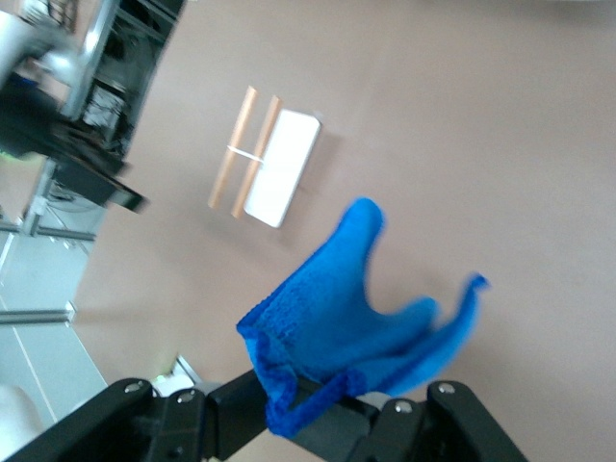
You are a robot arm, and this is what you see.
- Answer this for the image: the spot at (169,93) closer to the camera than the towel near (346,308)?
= no
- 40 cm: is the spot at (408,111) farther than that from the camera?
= yes
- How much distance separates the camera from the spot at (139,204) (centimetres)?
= 40.5
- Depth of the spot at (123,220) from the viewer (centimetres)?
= 114.5
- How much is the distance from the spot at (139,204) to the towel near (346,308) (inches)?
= 12.5
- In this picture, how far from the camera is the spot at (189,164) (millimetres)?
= 1002
